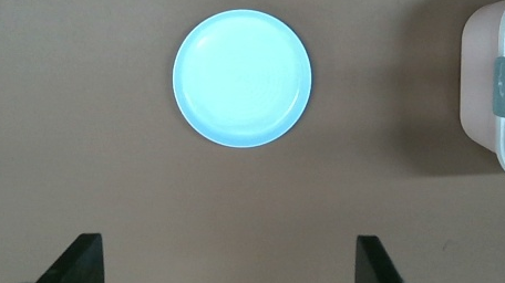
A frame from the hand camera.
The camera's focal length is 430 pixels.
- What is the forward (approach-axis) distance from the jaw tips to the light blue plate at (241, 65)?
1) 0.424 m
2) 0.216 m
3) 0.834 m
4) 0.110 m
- 1
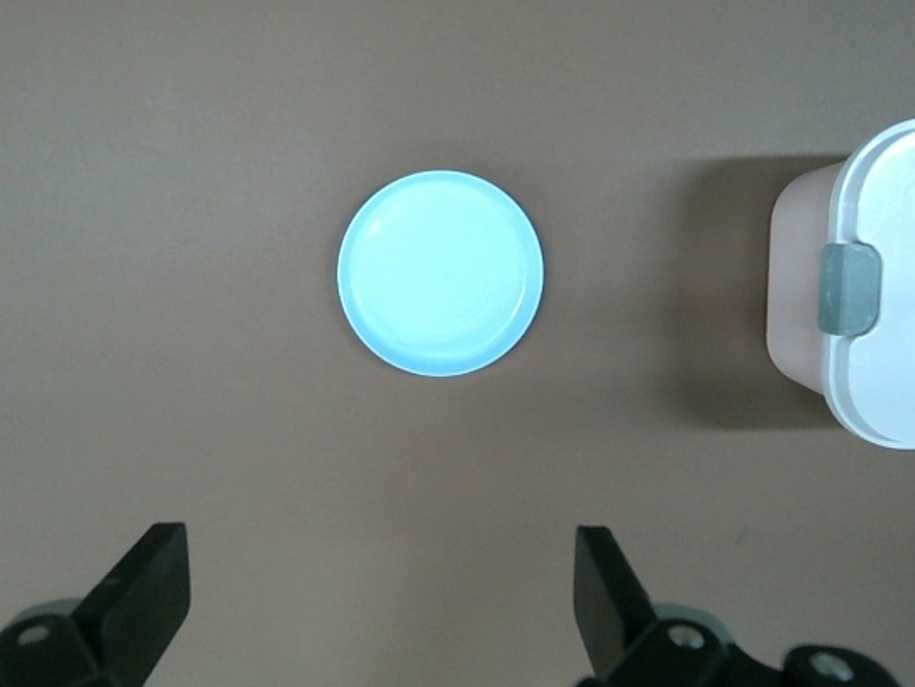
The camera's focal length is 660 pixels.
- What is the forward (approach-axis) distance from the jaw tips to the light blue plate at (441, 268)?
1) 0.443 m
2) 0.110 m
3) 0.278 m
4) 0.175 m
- 1
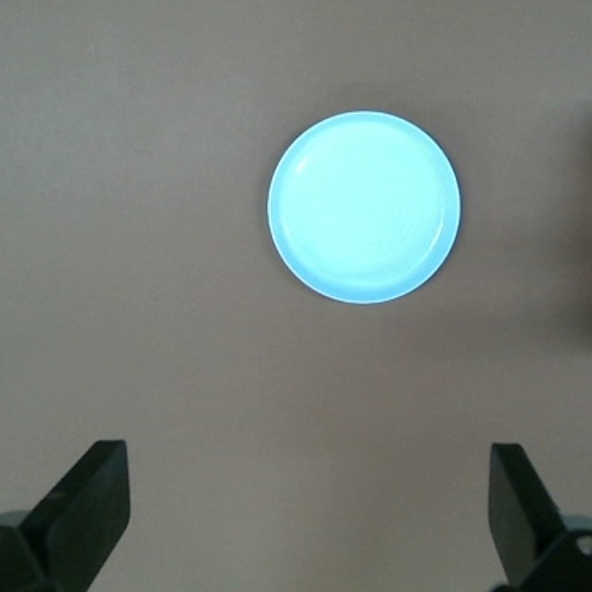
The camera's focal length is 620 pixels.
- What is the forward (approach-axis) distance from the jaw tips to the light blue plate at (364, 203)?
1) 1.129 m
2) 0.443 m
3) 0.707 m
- 2
